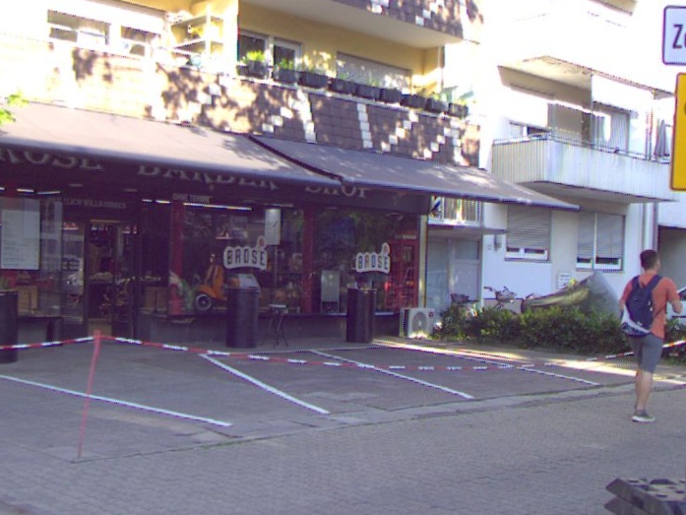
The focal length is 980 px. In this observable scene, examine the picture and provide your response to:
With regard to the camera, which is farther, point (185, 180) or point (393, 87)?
point (393, 87)

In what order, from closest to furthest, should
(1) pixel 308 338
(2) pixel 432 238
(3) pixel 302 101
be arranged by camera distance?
(3) pixel 302 101 → (1) pixel 308 338 → (2) pixel 432 238

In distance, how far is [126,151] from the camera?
37.4 ft

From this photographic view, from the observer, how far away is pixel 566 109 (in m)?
25.7

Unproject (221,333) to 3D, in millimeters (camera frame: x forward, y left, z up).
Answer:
(17533, 2193, -1321)

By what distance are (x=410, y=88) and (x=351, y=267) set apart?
4001 millimetres

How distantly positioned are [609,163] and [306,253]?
8941mm

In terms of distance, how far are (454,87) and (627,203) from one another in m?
9.19

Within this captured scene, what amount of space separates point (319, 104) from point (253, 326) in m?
3.87

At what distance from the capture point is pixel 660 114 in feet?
96.2

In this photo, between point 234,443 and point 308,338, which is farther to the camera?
point 308,338

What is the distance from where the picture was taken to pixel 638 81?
25.6m

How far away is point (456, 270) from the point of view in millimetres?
22543

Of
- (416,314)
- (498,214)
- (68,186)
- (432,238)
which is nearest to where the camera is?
(68,186)

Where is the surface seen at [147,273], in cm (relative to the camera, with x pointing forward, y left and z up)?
(1946, 396, -31)

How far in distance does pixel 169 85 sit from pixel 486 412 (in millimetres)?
7313

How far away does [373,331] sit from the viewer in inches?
801

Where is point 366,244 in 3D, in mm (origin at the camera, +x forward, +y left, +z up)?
(22192, -503, 276)

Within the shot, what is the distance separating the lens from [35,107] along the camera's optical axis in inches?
490

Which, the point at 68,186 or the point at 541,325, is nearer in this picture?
the point at 68,186

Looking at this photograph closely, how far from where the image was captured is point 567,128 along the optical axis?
25.7 m

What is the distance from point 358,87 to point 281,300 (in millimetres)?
3966

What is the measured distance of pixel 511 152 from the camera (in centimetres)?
2314
